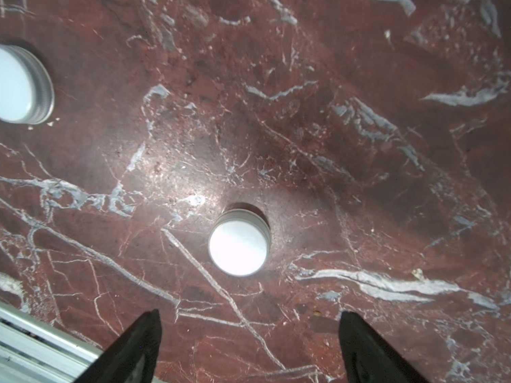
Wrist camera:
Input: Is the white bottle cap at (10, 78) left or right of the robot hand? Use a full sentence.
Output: Aligning the TCP with the white bottle cap at (10, 78) requires a shift to the left.
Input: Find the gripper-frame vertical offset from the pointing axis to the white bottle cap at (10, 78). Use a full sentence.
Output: The up/down offset of the white bottle cap at (10, 78) from the tool axis, in the end effector's frame, is 8.4 cm up.
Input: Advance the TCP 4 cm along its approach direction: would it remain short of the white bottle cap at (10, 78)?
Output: Yes
